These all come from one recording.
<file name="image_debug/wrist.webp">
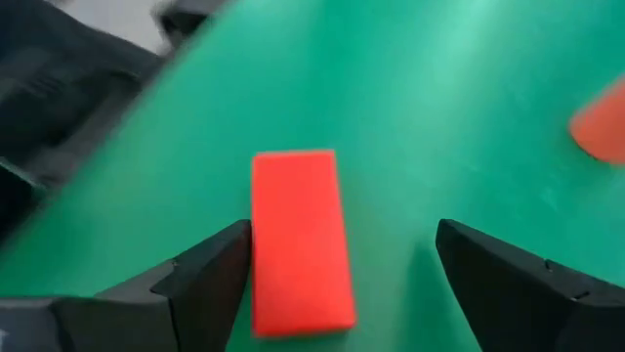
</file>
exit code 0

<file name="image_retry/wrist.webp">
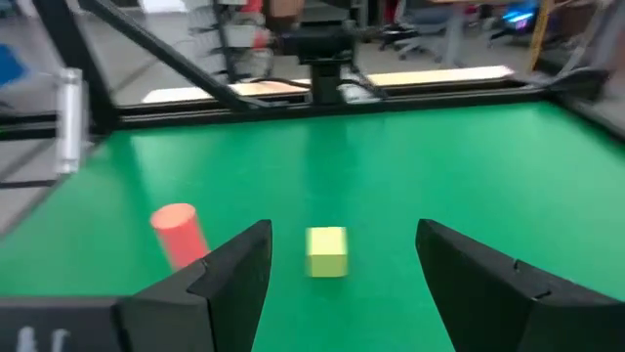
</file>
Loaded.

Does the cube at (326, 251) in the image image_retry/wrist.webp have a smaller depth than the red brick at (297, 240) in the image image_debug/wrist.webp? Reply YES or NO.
NO
